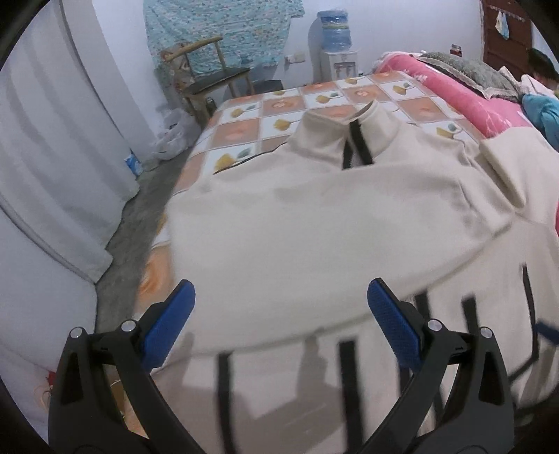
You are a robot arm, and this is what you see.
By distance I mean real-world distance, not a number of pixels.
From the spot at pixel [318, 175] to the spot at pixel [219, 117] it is 336 millimetres.
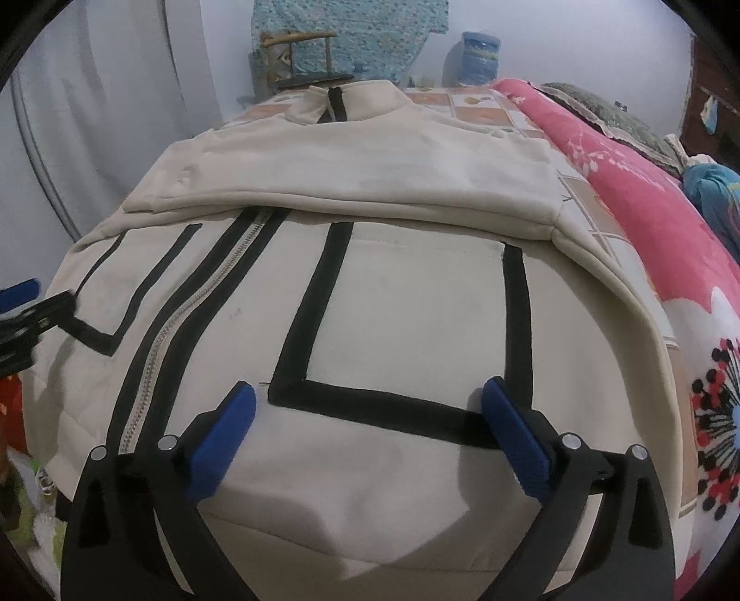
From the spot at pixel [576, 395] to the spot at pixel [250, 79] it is 2297 millimetres.
